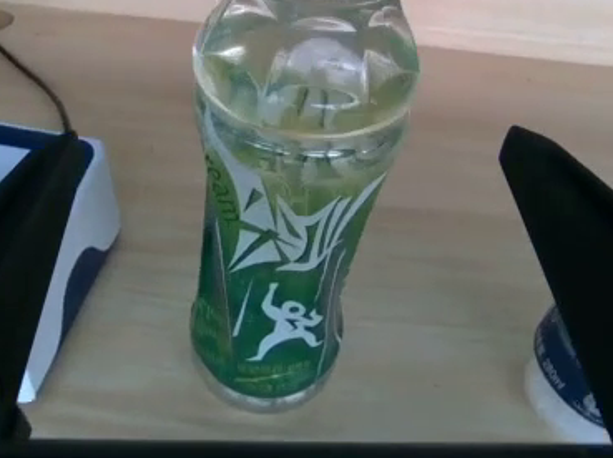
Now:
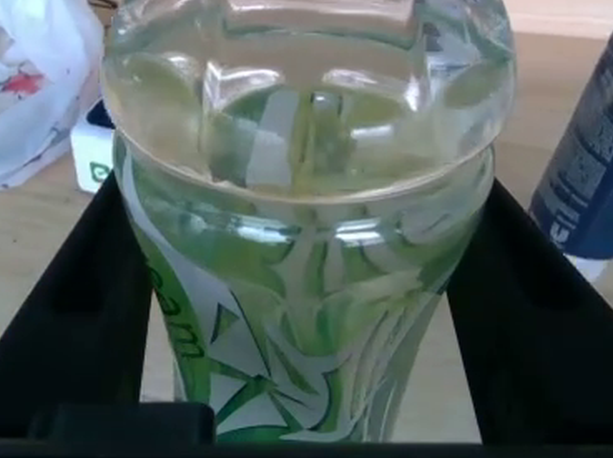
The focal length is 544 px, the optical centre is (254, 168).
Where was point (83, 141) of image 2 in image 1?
out of view
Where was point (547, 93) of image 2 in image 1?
[487, 133]
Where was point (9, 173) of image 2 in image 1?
out of view
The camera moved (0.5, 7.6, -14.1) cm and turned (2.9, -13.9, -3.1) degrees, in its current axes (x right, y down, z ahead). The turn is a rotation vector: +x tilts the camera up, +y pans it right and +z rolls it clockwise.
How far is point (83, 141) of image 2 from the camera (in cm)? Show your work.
Same point in image 1: out of view, so can't triangulate
Estimated depth ≈ 39.7 cm
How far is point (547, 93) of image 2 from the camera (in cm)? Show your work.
Same point in image 1: (487, 133)
Lens distortion: small
Corrected for the turn = (487, 133) rotated by (-2.9, 13.9, 3.1) degrees = (666, 176)
Shift in x = 666 − 547 = 119 px
Pixels from centre = 666 − 254 = 412 px
Depth = (focal length × move right − pixels from centre × move ahead) ÷ shift = (544 × 0.5 − 412 × (-14.1)) ÷ 119 = (272 − (-5809.2)) ÷ 119 = 6081.2 ÷ 119 = 51.1 cm
